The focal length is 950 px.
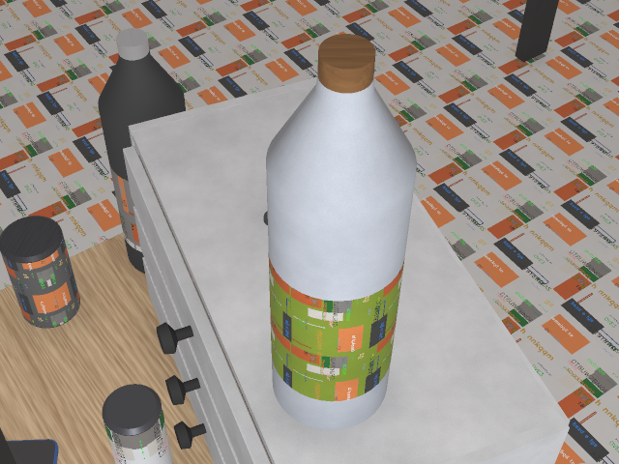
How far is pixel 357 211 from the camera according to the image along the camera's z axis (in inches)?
20.71

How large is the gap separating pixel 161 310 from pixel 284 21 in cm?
203.9

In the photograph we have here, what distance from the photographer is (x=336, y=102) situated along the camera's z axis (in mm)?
504

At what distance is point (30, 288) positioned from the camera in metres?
1.009

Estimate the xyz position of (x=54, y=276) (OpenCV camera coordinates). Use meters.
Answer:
(-0.270, 0.048, 1.009)

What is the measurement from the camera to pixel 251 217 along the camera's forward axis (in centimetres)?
84.1

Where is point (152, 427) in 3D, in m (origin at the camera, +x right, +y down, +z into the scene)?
(-0.139, 0.173, 0.840)

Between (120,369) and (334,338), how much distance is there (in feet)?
1.574

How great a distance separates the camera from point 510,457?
699 mm

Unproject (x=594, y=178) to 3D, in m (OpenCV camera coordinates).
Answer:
(0.739, -0.139, 2.477)

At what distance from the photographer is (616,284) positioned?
88.24 inches

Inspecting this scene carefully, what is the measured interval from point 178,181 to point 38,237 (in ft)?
0.701

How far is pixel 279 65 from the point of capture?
277.2 cm

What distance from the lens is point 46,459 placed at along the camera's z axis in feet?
3.116

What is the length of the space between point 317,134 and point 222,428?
0.372 meters

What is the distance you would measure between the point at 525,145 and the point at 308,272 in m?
2.086

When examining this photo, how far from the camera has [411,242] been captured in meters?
0.823

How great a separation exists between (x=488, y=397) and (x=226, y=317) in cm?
21.5
